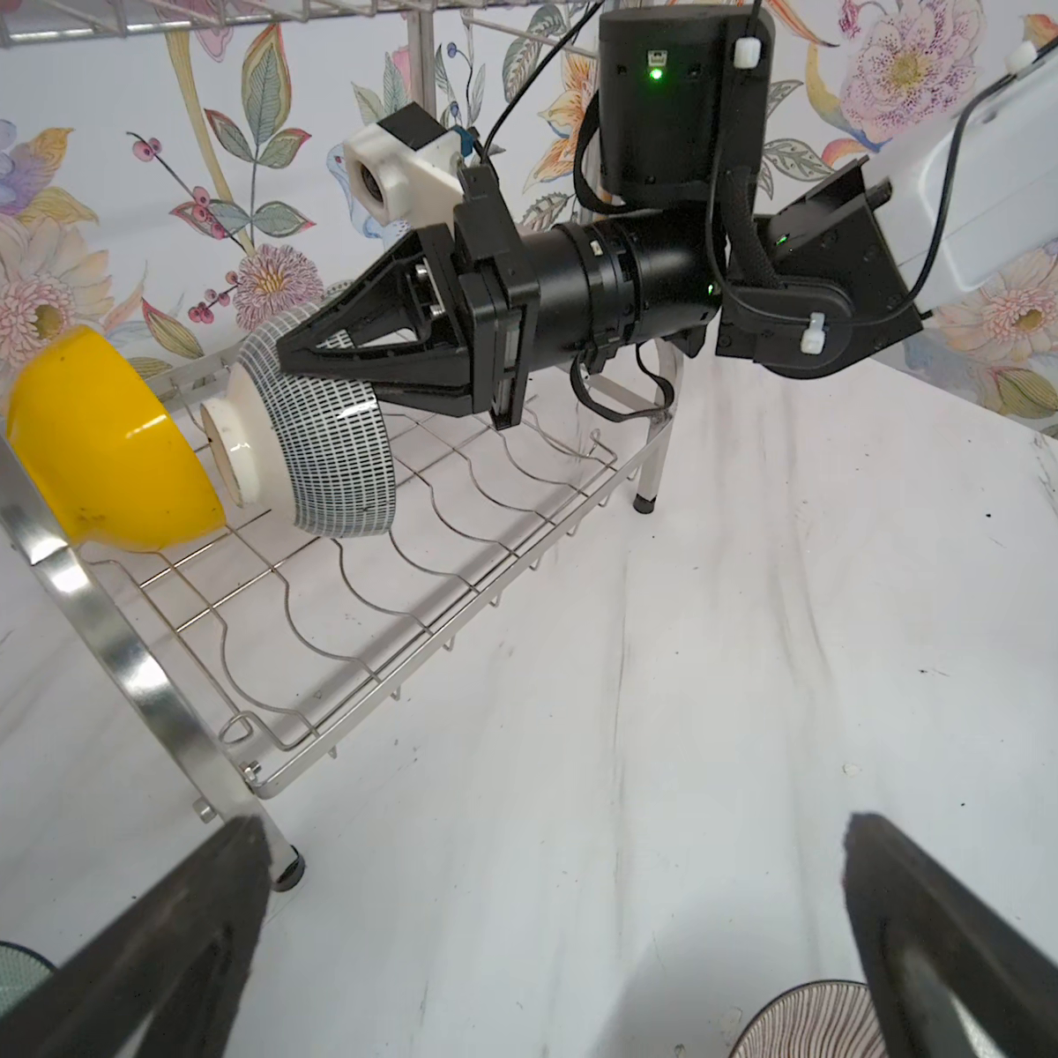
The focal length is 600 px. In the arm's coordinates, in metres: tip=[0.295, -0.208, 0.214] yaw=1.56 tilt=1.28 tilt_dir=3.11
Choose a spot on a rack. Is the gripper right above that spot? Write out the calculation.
Rack: at (361, 631)
Going straight down, the gripper lands at: (515, 1053)
Gap right in the picture: about -0.100 m
Gap up in the picture: about 0.183 m
Picture right, in the arm's axes = (cos(yaw), sin(yaw)) = (cos(1.56), sin(1.56)) = (0.011, 1.000)
Picture up, in the arm's axes = (-sin(yaw), cos(yaw)) = (-1.000, 0.011)
Move = gap right * picture right + gap up * picture up = -0.100 * (0.011, 1.000) + 0.183 * (-1.000, 0.011) = (-0.184, -0.098) m
Goal = tip + move = (0.295, -0.208) + (-0.184, -0.098) = (0.111, -0.306) m
Distance to move = sqrt((-0.184)^2 + (-0.098)^2) = 0.208 m
Lined up (within 0.02 m)? 0.208 >= 0.02, so no
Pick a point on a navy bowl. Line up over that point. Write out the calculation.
Navy bowl: at (324, 439)
Going straight down, the gripper lands at: (515, 1053)
Gap right in the picture: about -0.093 m
Gap up in the picture: about 0.174 m
Picture right, in the arm's axes = (cos(yaw), sin(yaw)) = (cos(1.56), sin(1.56)) = (0.011, 1.000)
Picture up, in the arm's axes = (-sin(yaw), cos(yaw)) = (-1.000, 0.011)
Move = gap right * picture right + gap up * picture up = -0.093 * (0.011, 1.000) + 0.174 * (-1.000, 0.011) = (-0.175, -0.091) m
Goal = tip + move = (0.295, -0.208) + (-0.175, -0.091) = (0.120, -0.299) m
Distance to move = sqrt((-0.175)^2 + (-0.091)^2) = 0.197 m
Lined up to begin with (within 0.02 m)? 0.197 >= 0.02, so no
